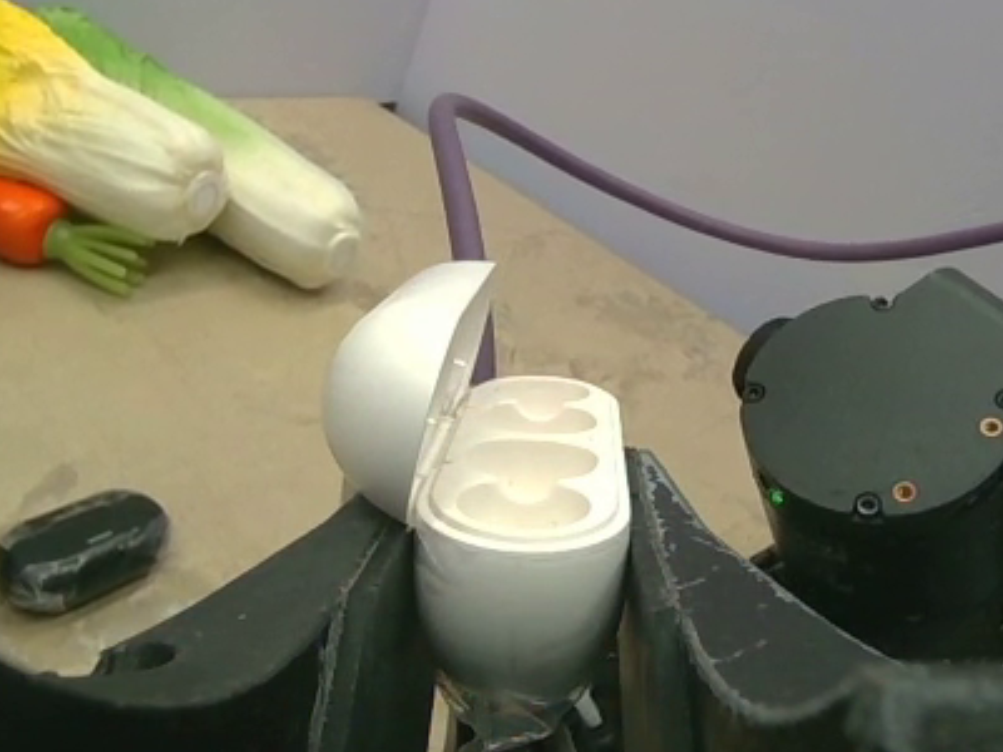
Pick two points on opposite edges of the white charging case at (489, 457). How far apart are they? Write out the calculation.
Physical size ≈ 5.0 cm
Opposite edges: (404, 286), (593, 665)
Size in pixels = √((593 - 404)² + (665 - 286)²) = 424 px
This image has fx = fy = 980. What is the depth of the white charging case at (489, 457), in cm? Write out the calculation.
Distance from the camera = focal length · physical size / size in pixels = 980 · 5.0 / 424 = 11.6 cm
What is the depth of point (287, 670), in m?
0.066
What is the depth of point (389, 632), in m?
0.089
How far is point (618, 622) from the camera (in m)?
0.108
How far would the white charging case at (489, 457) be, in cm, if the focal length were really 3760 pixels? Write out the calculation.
Distance from the camera = focal length · physical size / size in pixels = 3760 · 5.0 / 424 = 44.3 cm
